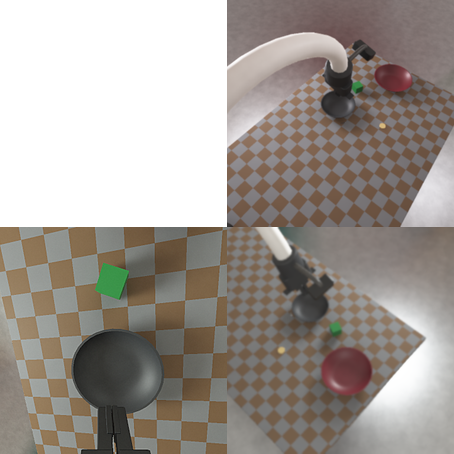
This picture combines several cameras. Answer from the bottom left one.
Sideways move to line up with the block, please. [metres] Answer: right: 0.003
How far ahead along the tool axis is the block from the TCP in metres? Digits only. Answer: 0.082
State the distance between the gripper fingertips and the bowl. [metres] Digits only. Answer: 0.085
